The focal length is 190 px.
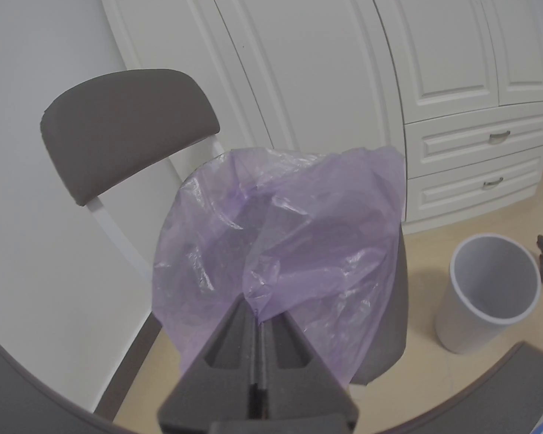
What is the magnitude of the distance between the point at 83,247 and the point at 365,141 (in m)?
0.966

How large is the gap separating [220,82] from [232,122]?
12.9 centimetres

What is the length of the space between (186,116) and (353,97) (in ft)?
1.443

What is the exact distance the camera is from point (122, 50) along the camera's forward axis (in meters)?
0.405

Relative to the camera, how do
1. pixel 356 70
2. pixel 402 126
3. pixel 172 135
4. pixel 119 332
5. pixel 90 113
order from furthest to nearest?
pixel 119 332 → pixel 402 126 → pixel 356 70 → pixel 172 135 → pixel 90 113

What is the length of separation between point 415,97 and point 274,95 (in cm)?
41.0

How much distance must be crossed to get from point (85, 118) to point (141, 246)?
0.600 metres

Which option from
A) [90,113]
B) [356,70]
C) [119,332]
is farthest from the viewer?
[119,332]

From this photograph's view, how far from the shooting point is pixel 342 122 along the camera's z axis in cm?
49.5

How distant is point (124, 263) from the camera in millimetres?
620

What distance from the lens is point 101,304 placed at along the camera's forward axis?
0.497 m

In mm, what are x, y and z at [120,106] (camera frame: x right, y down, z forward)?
(-272, -194, 250)

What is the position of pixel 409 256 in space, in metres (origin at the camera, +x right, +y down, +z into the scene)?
(0.509, 0.154, 0.631)

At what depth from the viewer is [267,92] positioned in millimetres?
474

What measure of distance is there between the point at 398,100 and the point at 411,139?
126 mm

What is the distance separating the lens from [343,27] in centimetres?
33.5

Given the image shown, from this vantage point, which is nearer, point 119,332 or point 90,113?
point 90,113

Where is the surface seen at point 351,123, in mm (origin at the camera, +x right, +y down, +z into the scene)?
(232, -261, 493)

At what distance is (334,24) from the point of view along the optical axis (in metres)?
0.333

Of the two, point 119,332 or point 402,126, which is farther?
point 119,332

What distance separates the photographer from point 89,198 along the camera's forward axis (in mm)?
224

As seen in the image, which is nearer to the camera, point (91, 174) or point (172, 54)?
point (91, 174)

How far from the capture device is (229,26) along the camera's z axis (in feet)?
1.201
